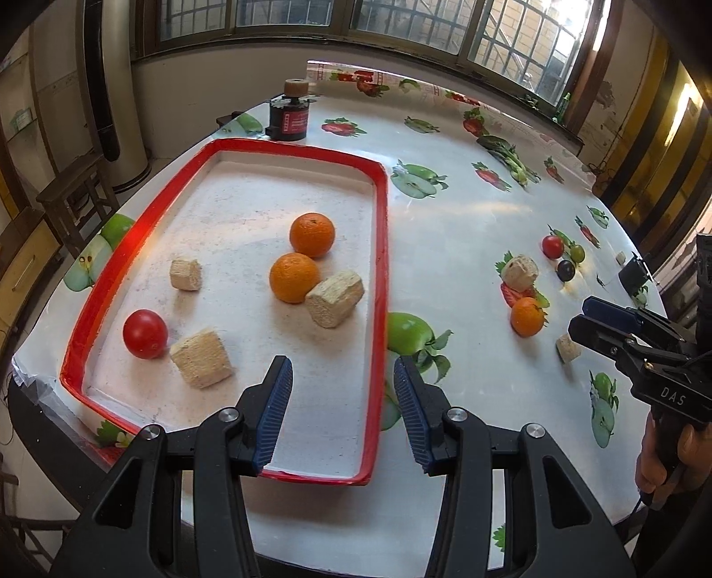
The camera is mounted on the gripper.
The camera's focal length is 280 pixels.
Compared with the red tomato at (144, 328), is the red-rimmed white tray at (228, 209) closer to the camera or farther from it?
Farther

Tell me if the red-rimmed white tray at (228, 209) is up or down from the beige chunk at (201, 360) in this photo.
Up

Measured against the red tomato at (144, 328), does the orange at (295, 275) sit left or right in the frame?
Right

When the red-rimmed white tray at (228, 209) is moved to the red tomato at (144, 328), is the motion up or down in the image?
Down

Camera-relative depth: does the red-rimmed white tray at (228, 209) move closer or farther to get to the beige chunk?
Closer

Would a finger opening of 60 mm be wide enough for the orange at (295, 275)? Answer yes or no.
Yes

